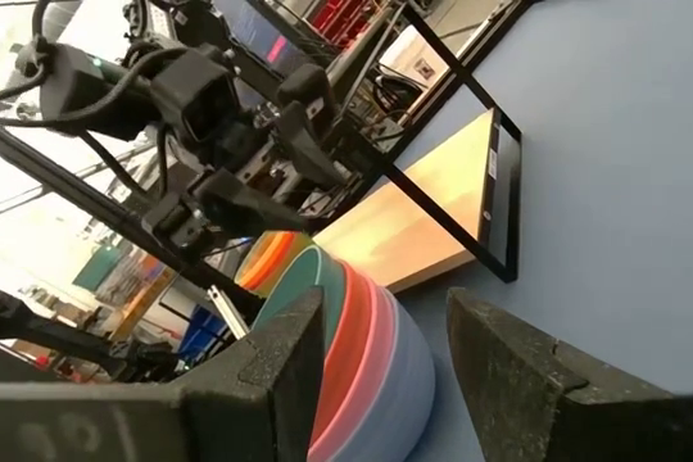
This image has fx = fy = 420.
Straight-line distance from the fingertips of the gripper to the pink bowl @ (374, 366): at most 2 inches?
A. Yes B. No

B

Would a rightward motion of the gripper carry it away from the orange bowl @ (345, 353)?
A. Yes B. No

A

